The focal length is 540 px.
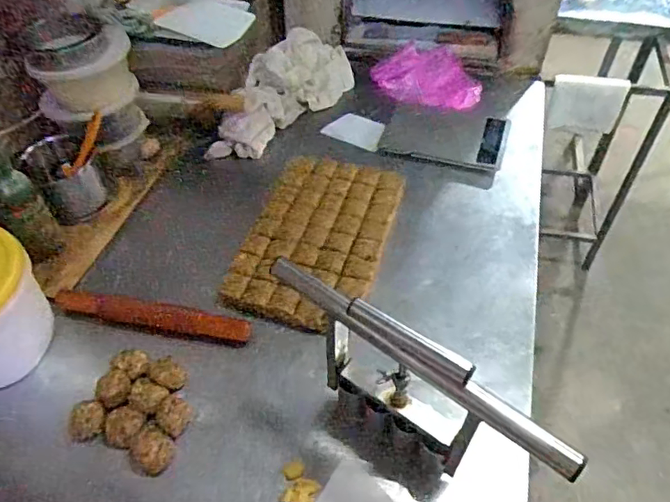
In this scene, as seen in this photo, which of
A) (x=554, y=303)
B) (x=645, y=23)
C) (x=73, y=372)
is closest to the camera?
(x=73, y=372)

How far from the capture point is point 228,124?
3.552 feet

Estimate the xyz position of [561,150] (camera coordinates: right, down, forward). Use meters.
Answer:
(0.969, -0.431, 2.351)

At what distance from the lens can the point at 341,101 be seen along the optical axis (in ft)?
3.888

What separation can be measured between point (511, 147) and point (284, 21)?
0.613 metres

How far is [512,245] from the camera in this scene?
0.876m

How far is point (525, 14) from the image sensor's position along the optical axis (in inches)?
46.05

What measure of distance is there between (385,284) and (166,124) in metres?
0.580

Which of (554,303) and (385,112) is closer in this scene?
(385,112)

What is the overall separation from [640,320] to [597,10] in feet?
3.119

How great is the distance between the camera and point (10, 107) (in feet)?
2.936

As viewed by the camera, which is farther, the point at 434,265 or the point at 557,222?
the point at 557,222

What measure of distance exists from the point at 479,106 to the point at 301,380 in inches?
27.85

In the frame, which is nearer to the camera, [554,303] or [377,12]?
[377,12]

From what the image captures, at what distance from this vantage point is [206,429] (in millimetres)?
687

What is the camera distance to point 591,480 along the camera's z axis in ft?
4.673

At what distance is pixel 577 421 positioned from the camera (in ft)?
5.365

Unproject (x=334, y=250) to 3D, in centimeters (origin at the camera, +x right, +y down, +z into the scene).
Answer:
(-0.2, -0.1, 85.4)

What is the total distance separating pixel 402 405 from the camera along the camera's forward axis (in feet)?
1.970

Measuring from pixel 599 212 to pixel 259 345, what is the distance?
163.7 centimetres

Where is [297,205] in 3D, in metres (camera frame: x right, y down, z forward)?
(-0.066, -0.080, 0.940)

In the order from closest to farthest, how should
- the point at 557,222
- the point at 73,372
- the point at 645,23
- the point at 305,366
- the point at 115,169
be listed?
the point at 305,366 < the point at 73,372 < the point at 115,169 < the point at 645,23 < the point at 557,222

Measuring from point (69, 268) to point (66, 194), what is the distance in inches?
5.55
